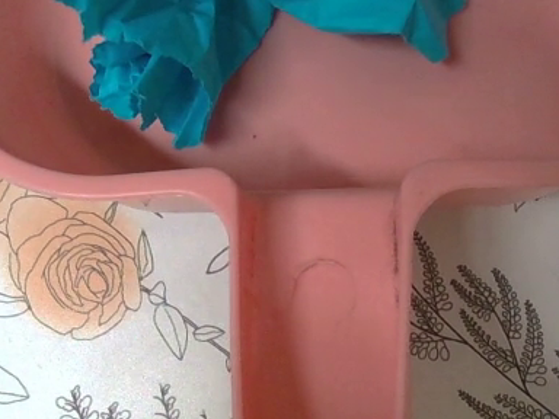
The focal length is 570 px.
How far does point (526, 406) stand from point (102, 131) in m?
0.104

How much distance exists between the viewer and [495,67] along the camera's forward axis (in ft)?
0.375

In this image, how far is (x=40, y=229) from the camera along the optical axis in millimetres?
125

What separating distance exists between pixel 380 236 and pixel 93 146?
63mm

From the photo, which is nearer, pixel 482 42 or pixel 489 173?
pixel 489 173

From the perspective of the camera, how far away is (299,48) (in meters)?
0.119

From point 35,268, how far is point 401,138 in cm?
8.2

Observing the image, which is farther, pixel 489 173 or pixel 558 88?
pixel 558 88

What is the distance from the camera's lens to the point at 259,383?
82 millimetres

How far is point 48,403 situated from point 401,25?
0.105 m

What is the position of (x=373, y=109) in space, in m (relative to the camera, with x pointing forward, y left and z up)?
(0.116, -0.019, 0.020)

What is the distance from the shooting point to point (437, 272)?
0.381 feet

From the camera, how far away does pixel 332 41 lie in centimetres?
11.8

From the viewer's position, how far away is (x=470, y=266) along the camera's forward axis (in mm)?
116

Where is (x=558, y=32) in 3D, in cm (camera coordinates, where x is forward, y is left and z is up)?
(11.4, -5.7, 3.6)

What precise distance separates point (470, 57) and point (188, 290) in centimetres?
7.6

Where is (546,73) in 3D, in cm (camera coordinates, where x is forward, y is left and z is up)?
(11.3, -5.4, 2.7)

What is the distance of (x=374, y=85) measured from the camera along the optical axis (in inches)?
4.58

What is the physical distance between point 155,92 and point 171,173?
25 mm

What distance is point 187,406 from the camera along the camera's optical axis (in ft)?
0.388
